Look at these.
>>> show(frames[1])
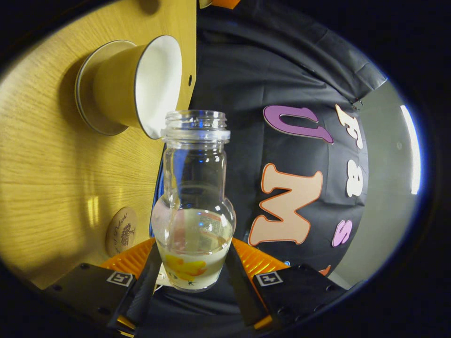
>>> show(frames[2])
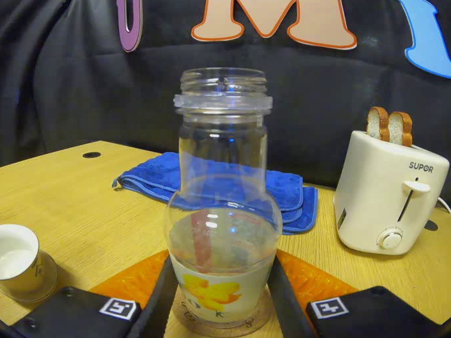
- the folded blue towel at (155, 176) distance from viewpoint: 379 mm.
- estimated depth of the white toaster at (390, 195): 175 mm.
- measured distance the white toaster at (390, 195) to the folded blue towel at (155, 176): 372 mm.
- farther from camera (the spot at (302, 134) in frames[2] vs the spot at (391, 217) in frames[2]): The spot at (302, 134) in frames[2].
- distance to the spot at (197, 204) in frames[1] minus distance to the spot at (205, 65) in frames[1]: -513 mm.
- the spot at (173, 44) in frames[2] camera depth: 419 mm.
